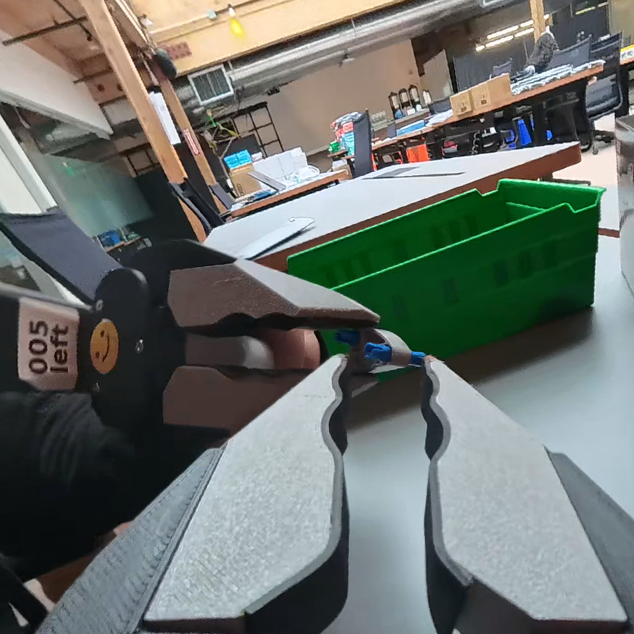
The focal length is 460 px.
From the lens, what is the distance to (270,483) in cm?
8.4

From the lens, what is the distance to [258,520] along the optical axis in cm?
7.6

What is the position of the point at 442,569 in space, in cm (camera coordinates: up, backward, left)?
(-3.9, -6.2, -2.0)

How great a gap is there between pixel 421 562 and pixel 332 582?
0.605 feet

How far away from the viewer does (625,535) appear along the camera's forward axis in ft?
0.207

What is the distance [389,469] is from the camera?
0.301 m

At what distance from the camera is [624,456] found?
0.229 metres

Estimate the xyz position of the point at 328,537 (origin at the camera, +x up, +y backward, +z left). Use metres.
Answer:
(-0.037, -0.070, -0.002)

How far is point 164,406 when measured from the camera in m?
0.207

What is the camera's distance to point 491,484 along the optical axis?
0.254 ft

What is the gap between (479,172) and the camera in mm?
901

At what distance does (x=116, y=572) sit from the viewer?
2.70 inches

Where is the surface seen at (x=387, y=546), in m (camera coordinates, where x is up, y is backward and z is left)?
(-0.132, -0.237, -0.041)
